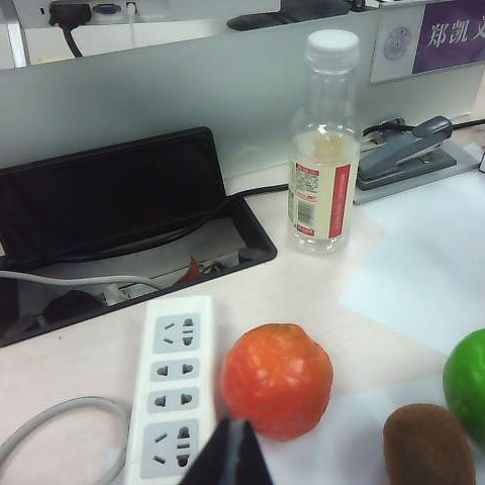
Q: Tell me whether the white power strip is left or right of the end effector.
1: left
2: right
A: 1
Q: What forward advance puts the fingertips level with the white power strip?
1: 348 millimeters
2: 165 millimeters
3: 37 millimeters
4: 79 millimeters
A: 2
